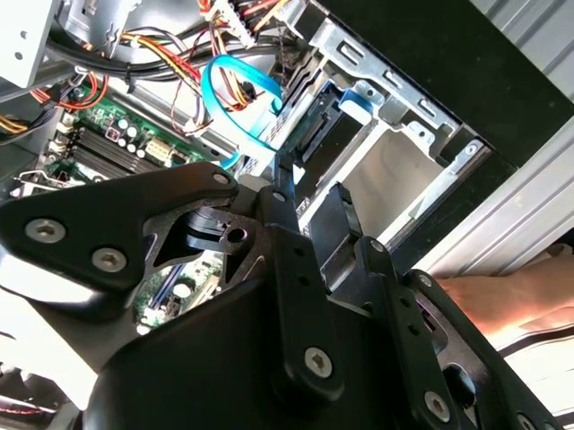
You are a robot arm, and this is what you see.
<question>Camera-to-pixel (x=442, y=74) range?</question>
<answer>15.3 cm</answer>
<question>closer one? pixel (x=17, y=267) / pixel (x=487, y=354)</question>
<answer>pixel (x=17, y=267)</answer>
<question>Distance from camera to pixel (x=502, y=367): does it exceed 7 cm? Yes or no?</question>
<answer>yes</answer>
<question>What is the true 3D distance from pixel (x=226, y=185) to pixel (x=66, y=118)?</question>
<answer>27.5 cm</answer>
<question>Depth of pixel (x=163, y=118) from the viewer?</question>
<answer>32.4 cm</answer>
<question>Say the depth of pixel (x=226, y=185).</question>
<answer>11.1 cm</answer>
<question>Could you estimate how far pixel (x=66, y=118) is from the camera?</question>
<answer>31.0 cm</answer>
